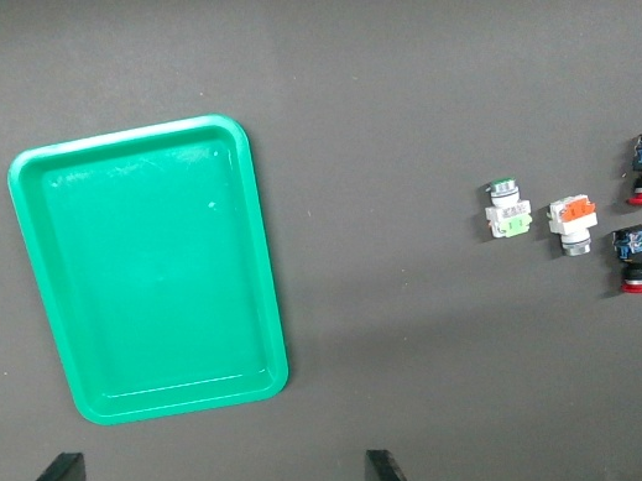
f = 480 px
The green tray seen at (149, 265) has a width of 26.3 centimeters.
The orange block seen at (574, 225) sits 52.9 centimeters from the camera.
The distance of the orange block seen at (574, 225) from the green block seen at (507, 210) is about 7.8 centimeters.
